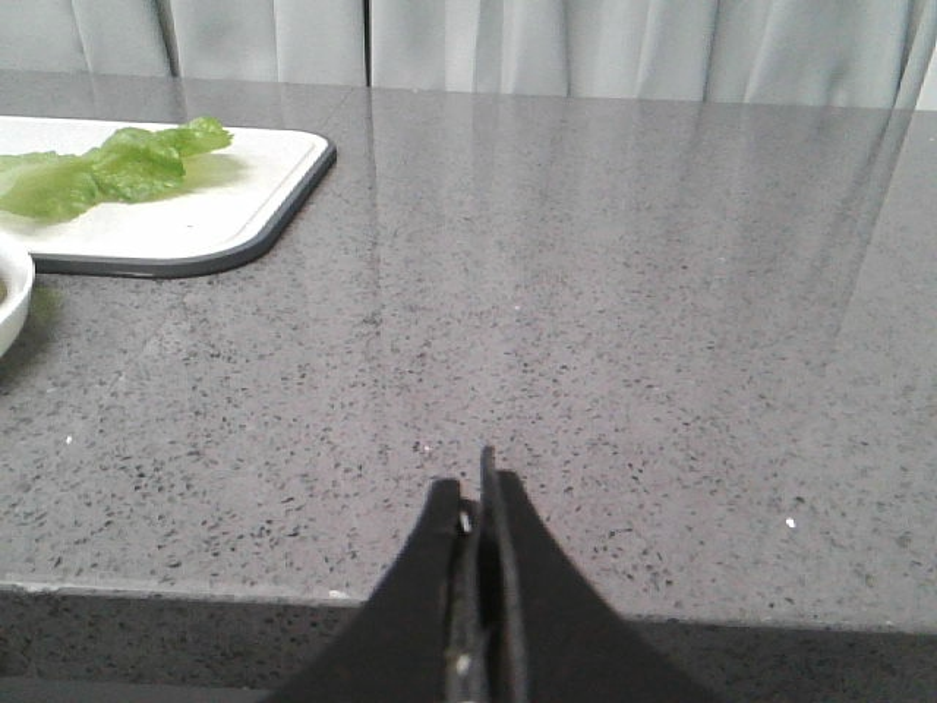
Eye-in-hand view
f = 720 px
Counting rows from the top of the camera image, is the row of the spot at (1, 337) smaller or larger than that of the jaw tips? smaller
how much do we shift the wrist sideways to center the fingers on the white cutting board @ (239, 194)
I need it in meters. left by 0.137
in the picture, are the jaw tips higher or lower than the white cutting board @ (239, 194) lower
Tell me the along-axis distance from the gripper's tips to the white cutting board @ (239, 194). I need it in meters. 0.325
